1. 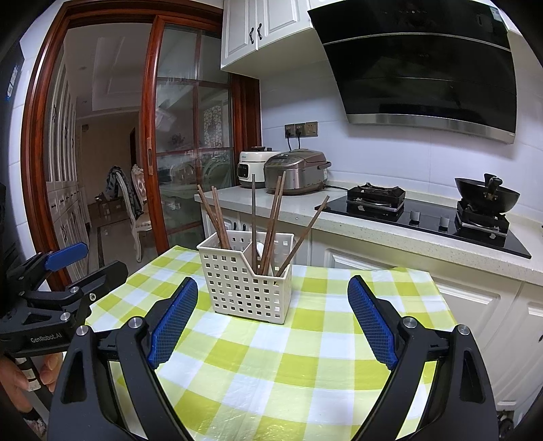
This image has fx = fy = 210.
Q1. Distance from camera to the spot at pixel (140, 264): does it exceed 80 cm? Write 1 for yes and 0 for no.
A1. 1

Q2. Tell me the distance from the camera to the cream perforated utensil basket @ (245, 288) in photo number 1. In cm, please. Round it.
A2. 34

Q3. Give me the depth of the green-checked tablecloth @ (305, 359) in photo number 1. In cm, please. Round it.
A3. 27

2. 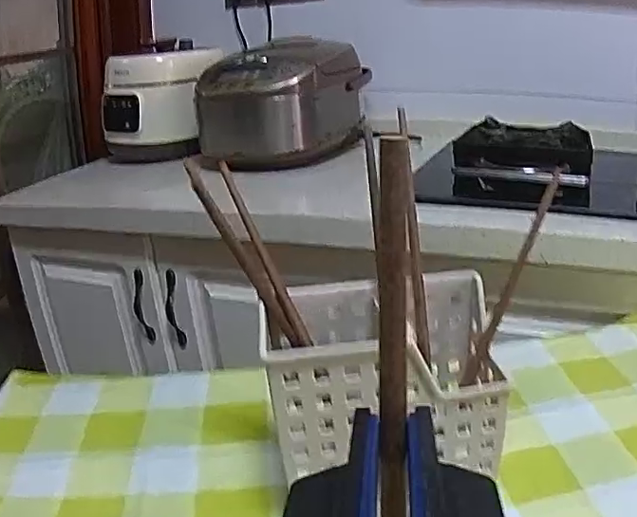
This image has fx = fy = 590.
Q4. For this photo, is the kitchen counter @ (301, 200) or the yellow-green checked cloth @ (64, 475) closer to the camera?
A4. yellow-green checked cloth

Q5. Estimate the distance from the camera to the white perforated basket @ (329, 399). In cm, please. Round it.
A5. 33

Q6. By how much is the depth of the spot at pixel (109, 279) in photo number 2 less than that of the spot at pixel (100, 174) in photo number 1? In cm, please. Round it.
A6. 270

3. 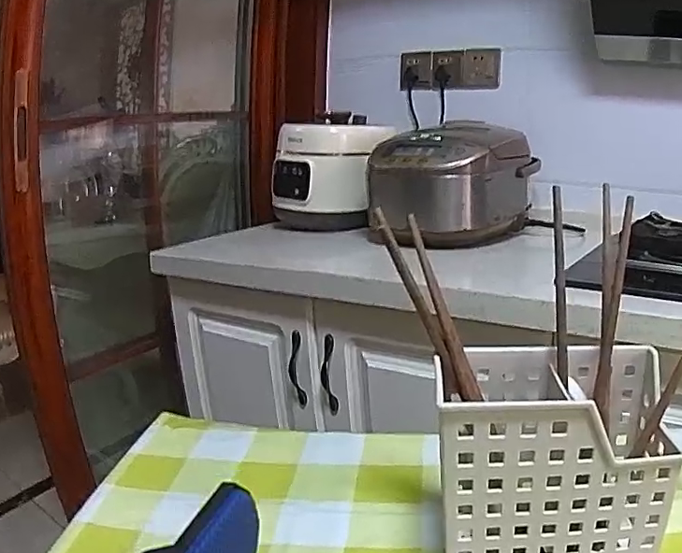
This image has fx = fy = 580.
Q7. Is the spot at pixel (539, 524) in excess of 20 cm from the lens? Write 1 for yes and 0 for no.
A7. 1

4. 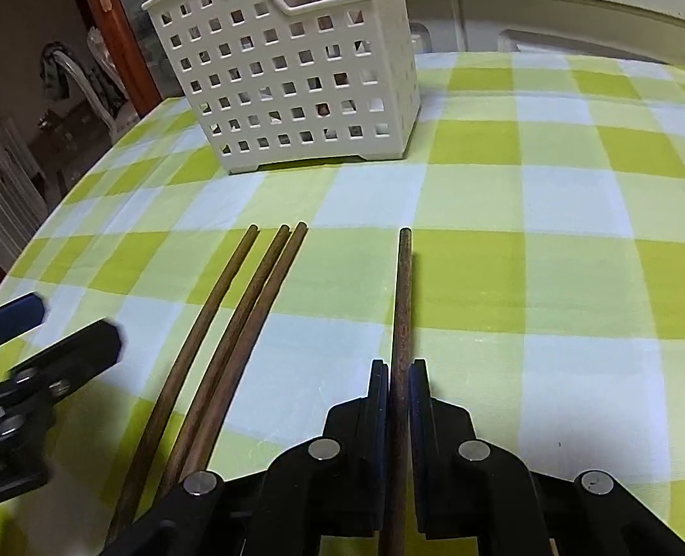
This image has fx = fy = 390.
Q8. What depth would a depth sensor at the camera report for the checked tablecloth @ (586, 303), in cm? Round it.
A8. 14

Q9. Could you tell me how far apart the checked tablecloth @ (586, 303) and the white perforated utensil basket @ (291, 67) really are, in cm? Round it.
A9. 20

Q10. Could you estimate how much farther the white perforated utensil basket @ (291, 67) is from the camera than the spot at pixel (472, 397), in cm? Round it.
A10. 7

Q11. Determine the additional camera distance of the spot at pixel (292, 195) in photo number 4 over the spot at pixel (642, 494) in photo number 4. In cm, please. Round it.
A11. 16

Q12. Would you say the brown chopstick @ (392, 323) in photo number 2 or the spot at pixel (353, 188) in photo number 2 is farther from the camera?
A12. spot at pixel (353, 188) in photo number 2

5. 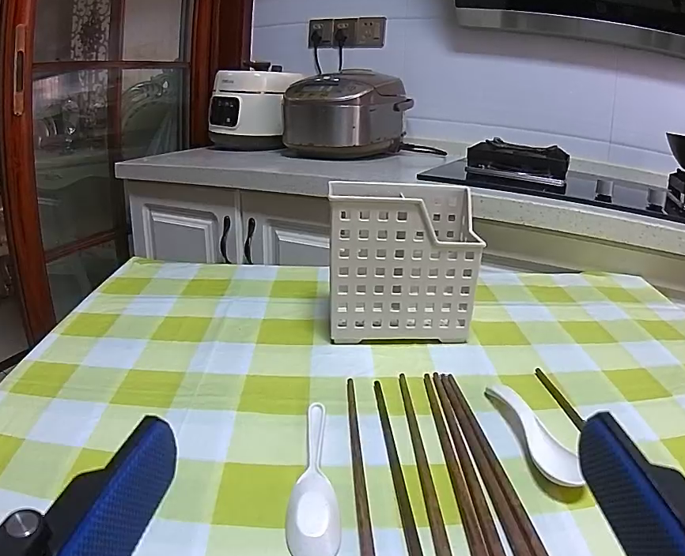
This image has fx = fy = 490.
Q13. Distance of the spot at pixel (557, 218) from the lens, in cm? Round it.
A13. 71

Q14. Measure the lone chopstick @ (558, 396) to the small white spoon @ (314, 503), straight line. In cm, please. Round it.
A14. 24

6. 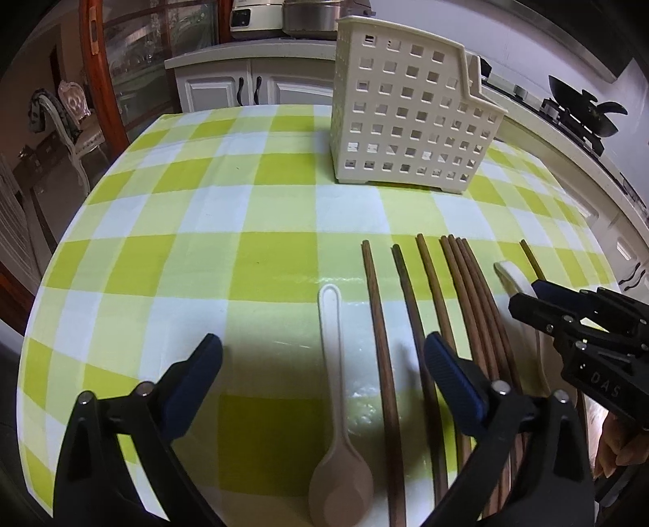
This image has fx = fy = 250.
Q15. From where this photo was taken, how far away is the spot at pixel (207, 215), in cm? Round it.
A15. 19

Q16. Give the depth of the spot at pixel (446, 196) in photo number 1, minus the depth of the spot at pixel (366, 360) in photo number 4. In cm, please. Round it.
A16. 61

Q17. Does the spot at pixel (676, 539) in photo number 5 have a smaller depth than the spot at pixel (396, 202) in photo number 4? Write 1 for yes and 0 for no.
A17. 1

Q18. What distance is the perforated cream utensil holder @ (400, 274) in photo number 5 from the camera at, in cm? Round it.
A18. 45

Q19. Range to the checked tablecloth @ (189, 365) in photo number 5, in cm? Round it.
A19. 43

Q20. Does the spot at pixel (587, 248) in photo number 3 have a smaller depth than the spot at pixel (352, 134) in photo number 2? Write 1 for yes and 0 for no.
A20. 1

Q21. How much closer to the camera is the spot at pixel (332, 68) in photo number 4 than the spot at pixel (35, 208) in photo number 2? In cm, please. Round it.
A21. 74

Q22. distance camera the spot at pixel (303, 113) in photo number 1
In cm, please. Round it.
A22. 120

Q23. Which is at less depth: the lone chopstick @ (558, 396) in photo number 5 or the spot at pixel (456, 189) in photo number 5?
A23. lone chopstick @ (558, 396) in photo number 5

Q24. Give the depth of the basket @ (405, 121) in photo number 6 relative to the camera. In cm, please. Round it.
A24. 16

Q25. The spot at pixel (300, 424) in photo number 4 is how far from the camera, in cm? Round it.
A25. 14

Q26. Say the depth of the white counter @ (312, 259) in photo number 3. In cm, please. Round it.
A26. 95

